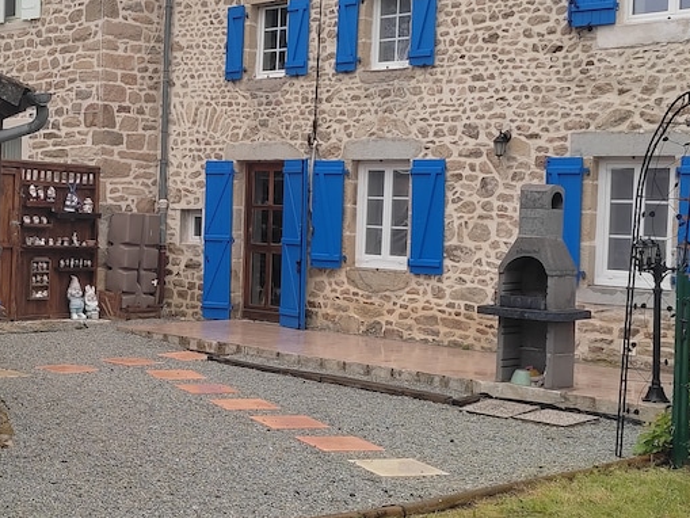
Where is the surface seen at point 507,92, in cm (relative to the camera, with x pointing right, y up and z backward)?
(159, 165, -1281)

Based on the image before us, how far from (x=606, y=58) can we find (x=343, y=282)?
3886mm

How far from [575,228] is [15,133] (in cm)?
636

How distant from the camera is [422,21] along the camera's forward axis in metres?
13.5

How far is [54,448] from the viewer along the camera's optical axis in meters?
7.69

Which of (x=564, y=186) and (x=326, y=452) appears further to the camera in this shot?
(x=564, y=186)

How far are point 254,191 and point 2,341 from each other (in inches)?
155

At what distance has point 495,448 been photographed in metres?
8.64

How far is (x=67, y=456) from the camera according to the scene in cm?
747

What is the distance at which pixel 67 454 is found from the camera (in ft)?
24.6

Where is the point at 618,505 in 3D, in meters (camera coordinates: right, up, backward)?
(1.42, -1.29, -6.89)

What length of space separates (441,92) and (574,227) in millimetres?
2163

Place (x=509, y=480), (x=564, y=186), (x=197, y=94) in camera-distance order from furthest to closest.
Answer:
(x=197, y=94) → (x=564, y=186) → (x=509, y=480)

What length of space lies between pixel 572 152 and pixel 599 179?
36 centimetres

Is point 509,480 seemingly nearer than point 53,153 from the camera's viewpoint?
Yes

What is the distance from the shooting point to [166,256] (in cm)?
1600

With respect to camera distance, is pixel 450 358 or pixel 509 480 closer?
pixel 509 480

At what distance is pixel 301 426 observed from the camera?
912cm

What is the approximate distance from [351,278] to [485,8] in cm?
328

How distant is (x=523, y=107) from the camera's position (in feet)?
41.6

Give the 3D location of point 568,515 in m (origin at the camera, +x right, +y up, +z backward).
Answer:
(1.12, -1.30, -6.61)

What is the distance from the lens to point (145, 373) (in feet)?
37.1

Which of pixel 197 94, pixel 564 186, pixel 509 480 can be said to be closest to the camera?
pixel 509 480
